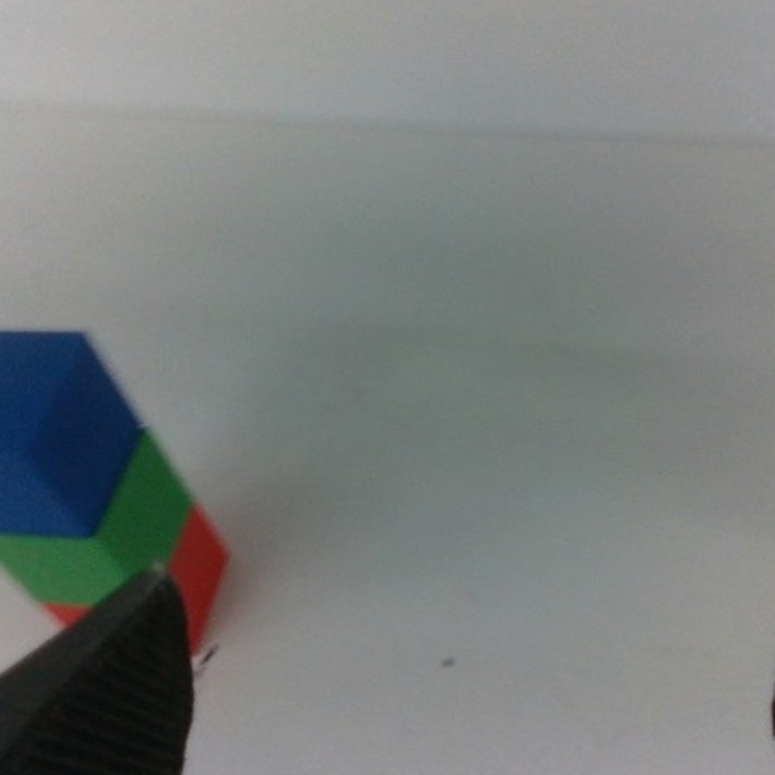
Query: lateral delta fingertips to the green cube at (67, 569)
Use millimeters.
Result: left: 137
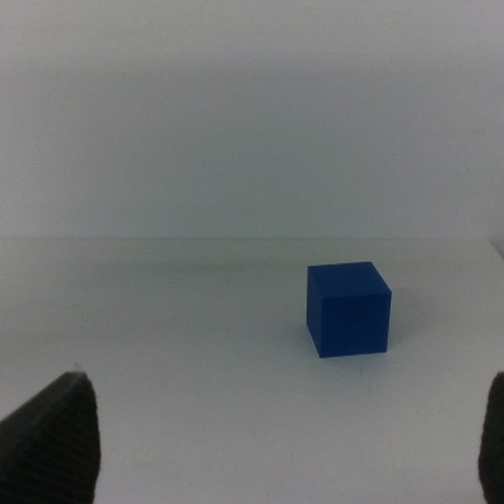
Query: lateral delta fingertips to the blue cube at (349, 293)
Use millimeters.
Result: right: 58
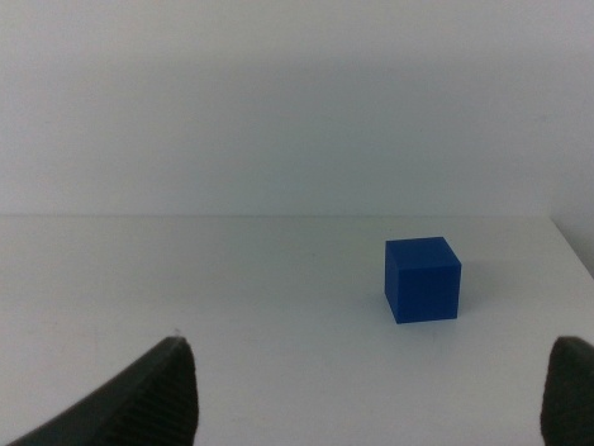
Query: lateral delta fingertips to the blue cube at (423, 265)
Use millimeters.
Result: right: 58
